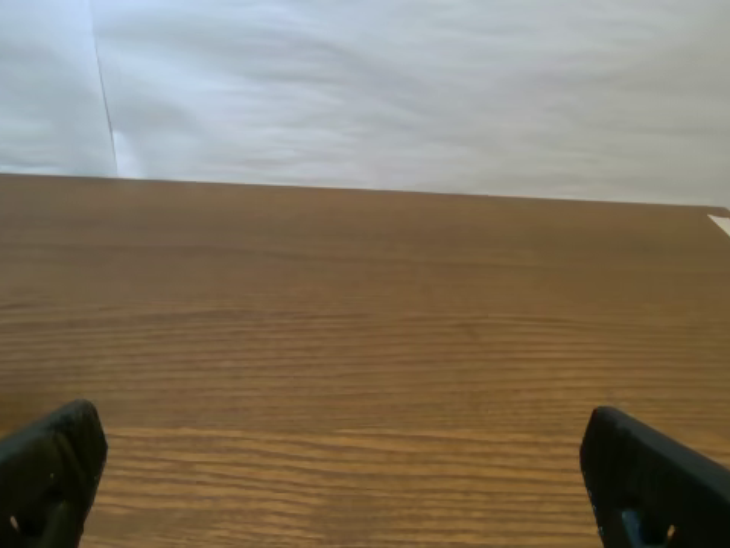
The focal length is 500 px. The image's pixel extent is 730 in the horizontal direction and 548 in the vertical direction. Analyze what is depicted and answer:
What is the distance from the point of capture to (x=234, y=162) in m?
0.604

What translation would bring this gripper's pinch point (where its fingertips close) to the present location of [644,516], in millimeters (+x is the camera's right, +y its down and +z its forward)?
(51, 9, -15)

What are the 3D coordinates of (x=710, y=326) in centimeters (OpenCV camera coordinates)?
(30.5, 4.7, 45.2)

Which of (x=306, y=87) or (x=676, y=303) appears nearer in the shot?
(x=676, y=303)

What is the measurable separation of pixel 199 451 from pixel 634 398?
0.300 metres

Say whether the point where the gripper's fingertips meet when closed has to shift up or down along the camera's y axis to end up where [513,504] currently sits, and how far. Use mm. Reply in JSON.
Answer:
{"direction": "down", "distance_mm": 97}

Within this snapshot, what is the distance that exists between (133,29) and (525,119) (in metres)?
0.451

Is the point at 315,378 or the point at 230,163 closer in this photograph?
the point at 315,378

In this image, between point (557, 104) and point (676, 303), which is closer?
point (676, 303)

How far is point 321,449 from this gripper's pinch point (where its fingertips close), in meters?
0.213

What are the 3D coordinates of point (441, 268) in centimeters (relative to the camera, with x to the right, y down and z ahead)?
(7.4, -0.5, 49.4)

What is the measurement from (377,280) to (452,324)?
0.084 m

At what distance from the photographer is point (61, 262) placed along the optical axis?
1.432ft

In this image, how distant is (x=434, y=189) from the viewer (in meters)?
0.646

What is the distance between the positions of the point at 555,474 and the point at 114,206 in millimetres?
496

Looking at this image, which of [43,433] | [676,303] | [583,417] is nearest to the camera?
[43,433]

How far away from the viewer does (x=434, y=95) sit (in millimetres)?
578

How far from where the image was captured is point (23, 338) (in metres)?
0.349

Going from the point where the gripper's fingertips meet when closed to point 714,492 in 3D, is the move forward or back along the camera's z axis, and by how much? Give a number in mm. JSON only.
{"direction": "back", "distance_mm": 30}

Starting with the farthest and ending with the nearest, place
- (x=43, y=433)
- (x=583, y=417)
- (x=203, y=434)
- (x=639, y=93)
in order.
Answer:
(x=639, y=93)
(x=583, y=417)
(x=203, y=434)
(x=43, y=433)

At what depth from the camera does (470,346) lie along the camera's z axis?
39.5 cm

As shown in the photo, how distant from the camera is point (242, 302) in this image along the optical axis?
41.6 centimetres

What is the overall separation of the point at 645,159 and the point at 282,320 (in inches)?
20.52

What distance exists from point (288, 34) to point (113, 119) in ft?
0.741

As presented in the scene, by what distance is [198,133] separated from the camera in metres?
0.580

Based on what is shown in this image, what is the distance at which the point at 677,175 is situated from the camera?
665 mm

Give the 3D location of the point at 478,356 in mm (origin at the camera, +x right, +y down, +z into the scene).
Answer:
(86, 64, 385)
